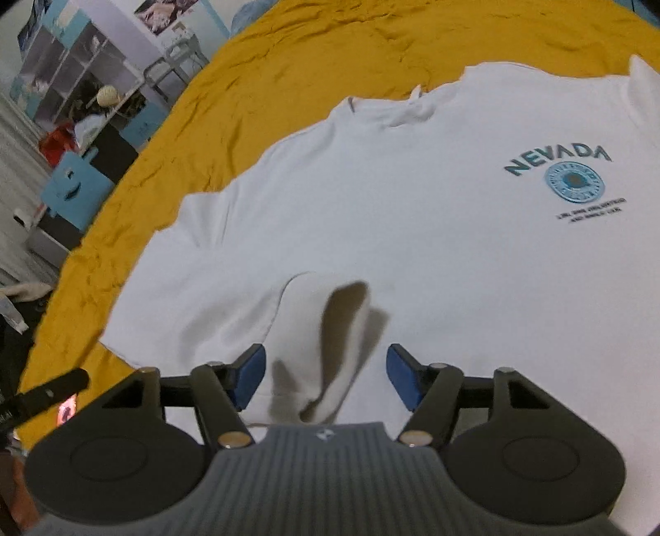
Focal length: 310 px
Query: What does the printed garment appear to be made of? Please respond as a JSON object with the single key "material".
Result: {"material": "fabric"}
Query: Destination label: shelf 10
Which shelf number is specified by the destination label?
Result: Shelf 10
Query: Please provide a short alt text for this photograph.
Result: A robotic gripper is positioned over a white garment spread on a yellow cover.
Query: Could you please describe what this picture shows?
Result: The picture shows a dark two-fingered gripper in front of a white shirt with a printed chest design, laid on a mustard-yellow cover, with shelves and other furnishings in the background.
Query: Who's farther from the camera here, the surface at (108, 147) or the surface at (331, 187)?
Result: the surface at (108, 147)
Query: Report the depth value at the white T-shirt at (413, 231).
Result: ~20.1 cm
